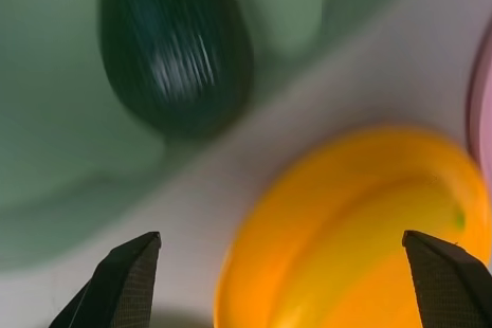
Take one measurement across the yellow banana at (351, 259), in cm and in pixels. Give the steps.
Actual size ≈ 13.7 cm
Edges: (270, 321), (446, 189)
Apparent size = √((446 - 270)² + (321 - 189)²) = 220 px
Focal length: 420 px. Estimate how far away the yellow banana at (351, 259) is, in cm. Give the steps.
Distance = focal length × actual size / apparent size = 420 × 13.7 / 220 = 26.2 cm
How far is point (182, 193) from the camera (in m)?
0.224
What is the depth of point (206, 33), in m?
0.155
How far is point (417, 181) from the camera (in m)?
0.252
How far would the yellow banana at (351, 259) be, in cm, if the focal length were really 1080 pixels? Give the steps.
Distance = focal length × actual size / apparent size = 1080 × 13.7 / 220 = 67.3 cm
